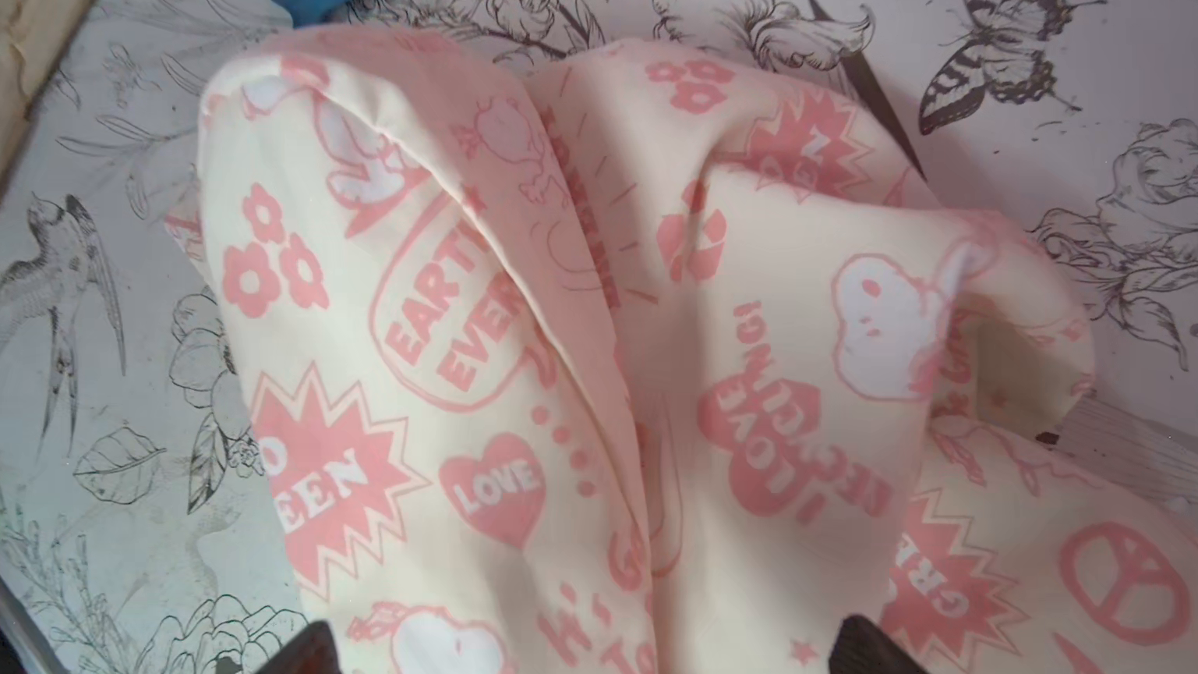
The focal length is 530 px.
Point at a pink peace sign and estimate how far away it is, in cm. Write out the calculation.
Location: (1123, 581)
Edge pixels: (1090, 616), (1162, 553)
Apparent span = sqrt((1162 - 1090)**2 + (616 - 553)**2) = 96 px
Actual span ~ 3.0 cm
Depth = focal length * actual span / apparent span = 530 * 3.0 / 96 = 16.6 cm
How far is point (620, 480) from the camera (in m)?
0.126
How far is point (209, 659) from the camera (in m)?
0.281
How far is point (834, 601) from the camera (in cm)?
13.1
